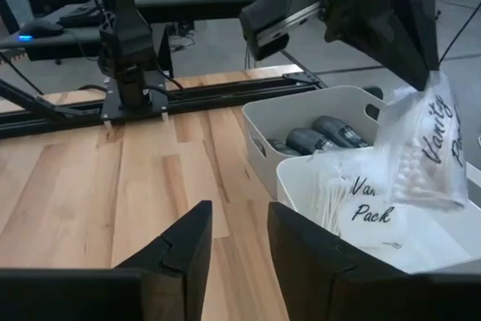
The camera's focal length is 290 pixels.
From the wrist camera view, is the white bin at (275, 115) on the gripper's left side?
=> no
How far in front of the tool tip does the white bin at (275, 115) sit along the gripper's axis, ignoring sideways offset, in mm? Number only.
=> 330
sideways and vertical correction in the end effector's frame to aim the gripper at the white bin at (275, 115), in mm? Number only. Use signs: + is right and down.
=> [73, 29]
